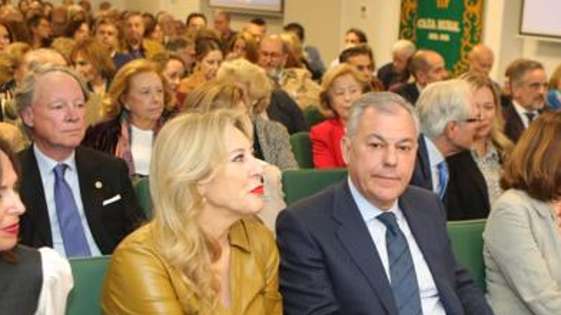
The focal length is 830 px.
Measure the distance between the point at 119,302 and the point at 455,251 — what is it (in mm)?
1244

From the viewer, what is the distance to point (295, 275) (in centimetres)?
230

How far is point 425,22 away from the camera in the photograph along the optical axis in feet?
33.7

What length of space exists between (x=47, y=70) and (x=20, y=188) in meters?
0.53

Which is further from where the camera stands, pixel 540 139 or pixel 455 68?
pixel 455 68

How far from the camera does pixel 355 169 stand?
2.40 metres

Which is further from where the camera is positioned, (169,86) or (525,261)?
(169,86)

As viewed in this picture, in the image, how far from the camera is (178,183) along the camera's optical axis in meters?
2.06

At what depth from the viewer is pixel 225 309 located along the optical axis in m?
2.07

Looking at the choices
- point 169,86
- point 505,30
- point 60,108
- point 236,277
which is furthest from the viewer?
point 505,30

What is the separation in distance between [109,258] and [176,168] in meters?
0.39

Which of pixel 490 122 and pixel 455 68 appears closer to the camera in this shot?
pixel 490 122

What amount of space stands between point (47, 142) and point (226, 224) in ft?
3.80

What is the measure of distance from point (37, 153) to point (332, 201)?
47.1 inches

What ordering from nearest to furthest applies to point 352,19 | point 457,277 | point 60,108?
point 457,277 < point 60,108 < point 352,19

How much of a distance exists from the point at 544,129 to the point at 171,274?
54.9 inches

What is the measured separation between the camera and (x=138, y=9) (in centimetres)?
1847

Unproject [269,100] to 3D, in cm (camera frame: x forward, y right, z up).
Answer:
(482, -6, 33)

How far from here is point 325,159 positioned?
427cm

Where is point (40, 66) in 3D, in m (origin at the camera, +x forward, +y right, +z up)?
(3.29, -0.91, 0.35)

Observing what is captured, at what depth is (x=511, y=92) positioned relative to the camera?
538cm

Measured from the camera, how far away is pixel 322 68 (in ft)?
31.6

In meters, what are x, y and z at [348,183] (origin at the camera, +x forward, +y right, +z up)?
(2.44, 0.20, -0.08)
